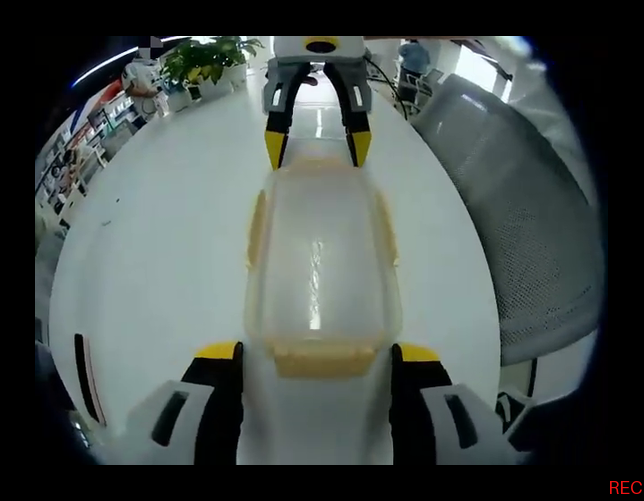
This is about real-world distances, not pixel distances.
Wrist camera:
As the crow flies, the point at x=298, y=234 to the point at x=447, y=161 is 30 cm.
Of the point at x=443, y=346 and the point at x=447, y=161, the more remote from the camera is the point at x=447, y=161.
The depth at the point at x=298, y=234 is 16 cm.
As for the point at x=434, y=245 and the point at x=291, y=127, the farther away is the point at x=291, y=127.
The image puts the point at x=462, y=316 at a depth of 13 cm.
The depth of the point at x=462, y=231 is 16 cm.
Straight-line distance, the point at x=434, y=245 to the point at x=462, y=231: 5 cm.
